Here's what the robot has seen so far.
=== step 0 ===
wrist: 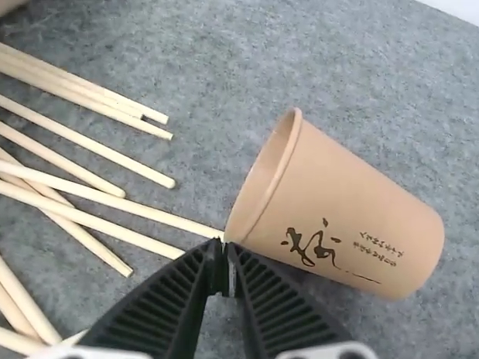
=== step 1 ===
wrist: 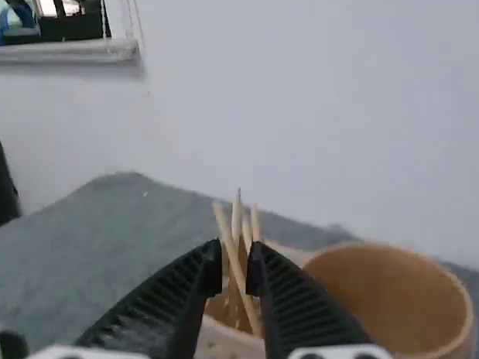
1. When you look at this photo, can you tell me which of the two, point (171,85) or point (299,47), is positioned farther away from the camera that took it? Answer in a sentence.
Point (171,85) is the more distant one.
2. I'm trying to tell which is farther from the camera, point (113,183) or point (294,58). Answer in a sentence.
Point (113,183) is the farther one.
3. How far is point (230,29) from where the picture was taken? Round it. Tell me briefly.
Estimated at 43 cm.
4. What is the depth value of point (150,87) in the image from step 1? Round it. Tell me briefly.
Roughly 54 cm.
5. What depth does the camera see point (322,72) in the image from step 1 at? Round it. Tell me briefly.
About 39 cm from the camera.
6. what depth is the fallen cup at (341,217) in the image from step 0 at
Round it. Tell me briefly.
Somewhere near 13 cm.
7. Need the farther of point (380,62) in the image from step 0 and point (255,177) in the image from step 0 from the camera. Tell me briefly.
Point (380,62) in the image from step 0, I'd say.
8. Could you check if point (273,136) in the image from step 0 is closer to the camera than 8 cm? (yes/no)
no
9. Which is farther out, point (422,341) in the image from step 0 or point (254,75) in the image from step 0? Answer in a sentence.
Point (254,75) in the image from step 0 is further.
